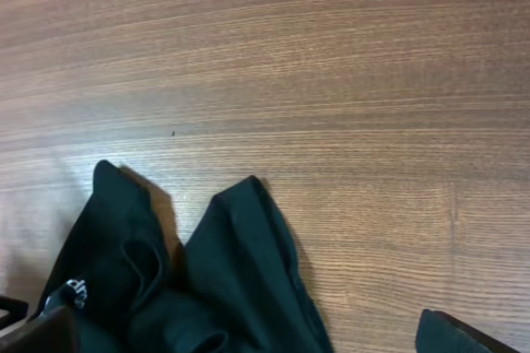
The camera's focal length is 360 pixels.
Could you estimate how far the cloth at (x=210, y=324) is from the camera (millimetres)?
around 302 millimetres
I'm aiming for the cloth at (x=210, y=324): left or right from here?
left
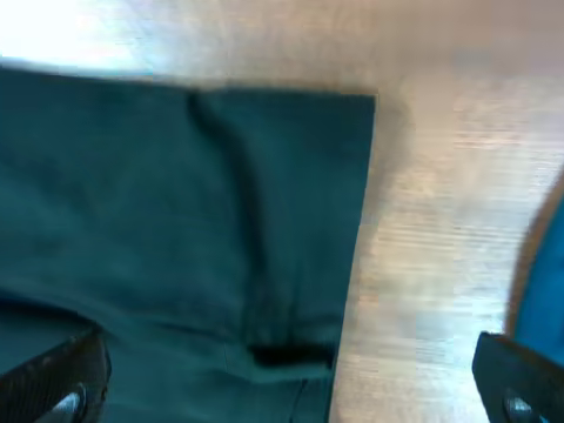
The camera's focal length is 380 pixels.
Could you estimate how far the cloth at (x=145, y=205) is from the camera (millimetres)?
around 174 millimetres
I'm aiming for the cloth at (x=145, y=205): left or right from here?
left
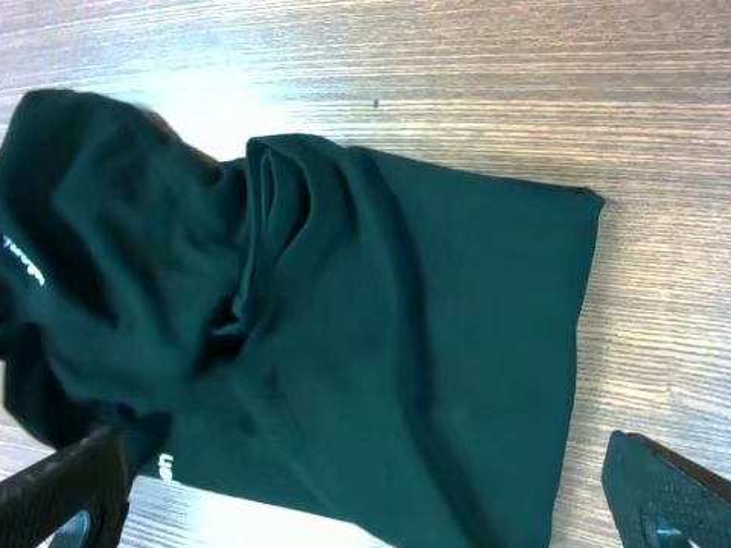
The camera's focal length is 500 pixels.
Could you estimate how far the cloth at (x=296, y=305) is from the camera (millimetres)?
around 282 millimetres
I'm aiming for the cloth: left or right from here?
left
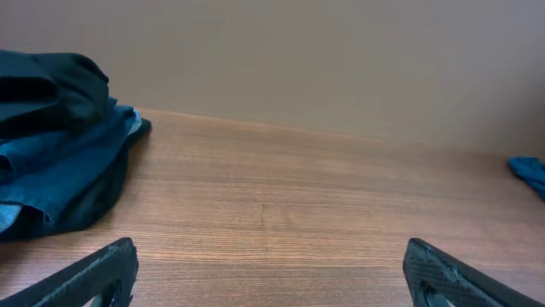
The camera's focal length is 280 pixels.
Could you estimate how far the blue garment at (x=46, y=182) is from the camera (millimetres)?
around 264 millimetres
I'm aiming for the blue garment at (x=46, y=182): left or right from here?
left
